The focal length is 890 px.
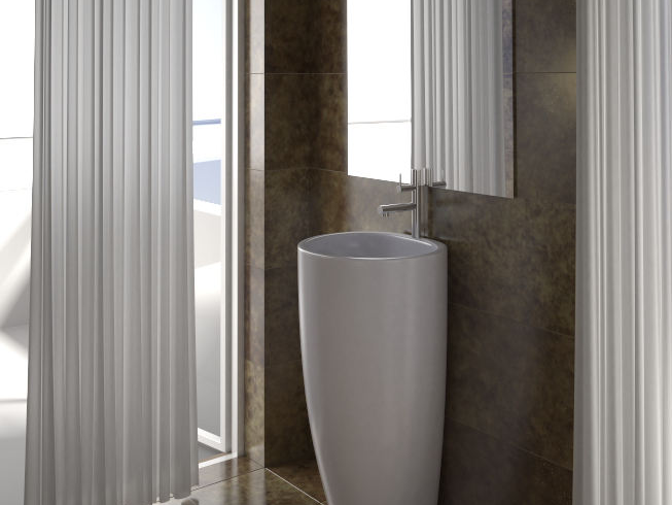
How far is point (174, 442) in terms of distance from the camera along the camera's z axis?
3180mm

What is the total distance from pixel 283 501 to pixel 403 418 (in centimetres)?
73

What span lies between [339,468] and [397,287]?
1.86 feet

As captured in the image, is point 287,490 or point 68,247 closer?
point 68,247

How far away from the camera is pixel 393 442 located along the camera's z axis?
107 inches

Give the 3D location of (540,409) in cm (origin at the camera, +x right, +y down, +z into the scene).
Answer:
(57, 42, 265)

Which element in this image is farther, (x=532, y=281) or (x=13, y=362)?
(x=13, y=362)

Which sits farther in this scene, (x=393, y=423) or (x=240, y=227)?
(x=240, y=227)

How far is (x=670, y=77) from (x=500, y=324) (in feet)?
3.04

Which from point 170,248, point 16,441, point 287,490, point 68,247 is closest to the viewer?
point 68,247

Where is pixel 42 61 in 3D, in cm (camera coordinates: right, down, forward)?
(-90, -57, 266)

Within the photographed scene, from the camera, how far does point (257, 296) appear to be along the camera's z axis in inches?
134

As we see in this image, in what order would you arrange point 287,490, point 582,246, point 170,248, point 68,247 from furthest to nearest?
point 287,490, point 170,248, point 68,247, point 582,246

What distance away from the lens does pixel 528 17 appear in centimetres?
246

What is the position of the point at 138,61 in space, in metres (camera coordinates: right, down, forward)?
(-0.65, -0.61, 2.85)

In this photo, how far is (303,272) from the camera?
8.95 feet

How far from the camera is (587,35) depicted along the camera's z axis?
2273 mm

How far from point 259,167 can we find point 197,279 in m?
0.59

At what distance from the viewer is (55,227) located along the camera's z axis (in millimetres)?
2801

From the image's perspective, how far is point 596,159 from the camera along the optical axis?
2351 millimetres

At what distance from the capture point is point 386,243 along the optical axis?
9.79 ft

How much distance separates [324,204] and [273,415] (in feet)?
2.59

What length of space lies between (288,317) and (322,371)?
2.46ft
